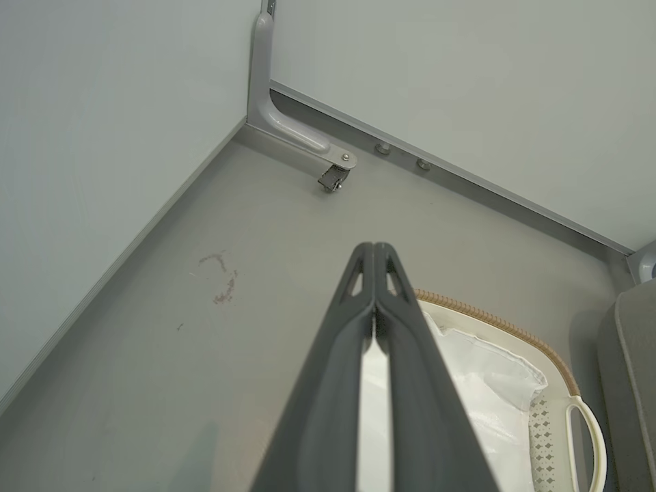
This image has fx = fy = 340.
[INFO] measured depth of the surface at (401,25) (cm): 51.5
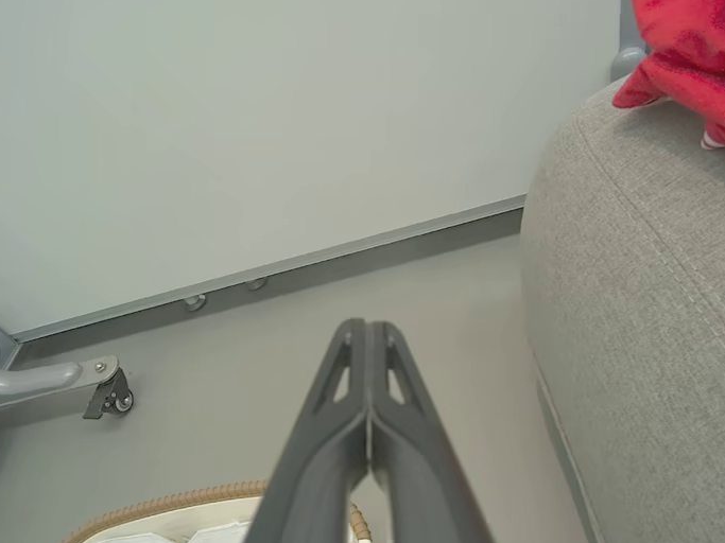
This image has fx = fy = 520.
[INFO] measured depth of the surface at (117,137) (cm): 61.6
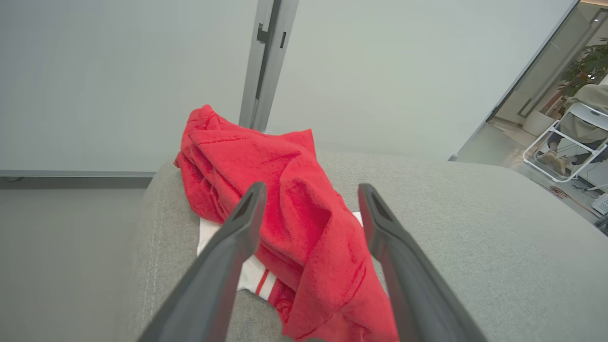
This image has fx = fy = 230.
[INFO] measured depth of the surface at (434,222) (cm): 35.8
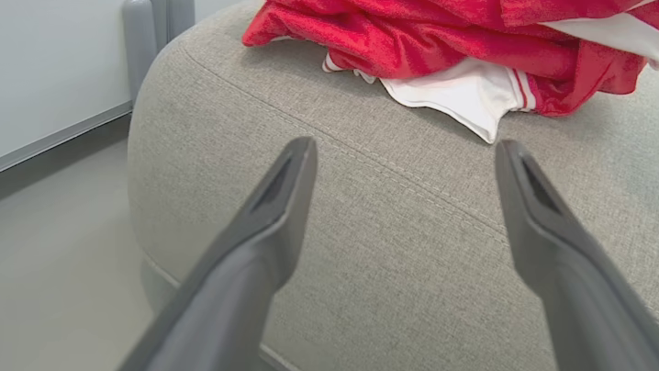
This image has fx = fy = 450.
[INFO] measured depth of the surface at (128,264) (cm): 57.7
